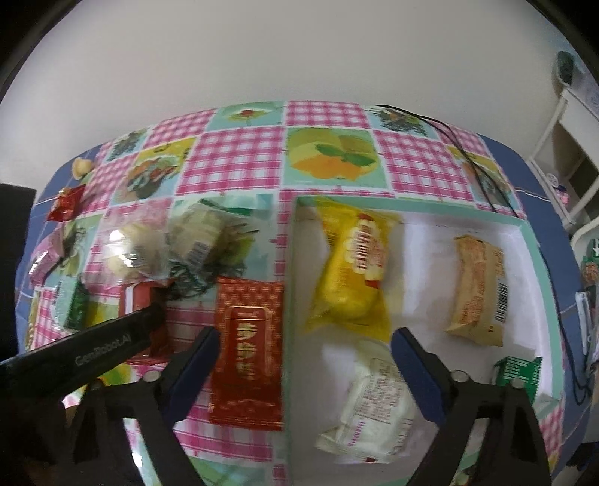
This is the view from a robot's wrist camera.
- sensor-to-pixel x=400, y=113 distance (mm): 311
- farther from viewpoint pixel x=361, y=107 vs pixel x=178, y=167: pixel x=361, y=107
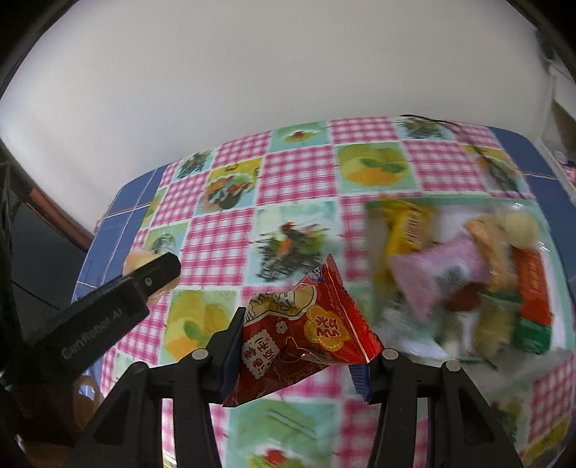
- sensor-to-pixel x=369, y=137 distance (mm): 337
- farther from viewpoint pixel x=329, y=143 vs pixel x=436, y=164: pixel x=329, y=143
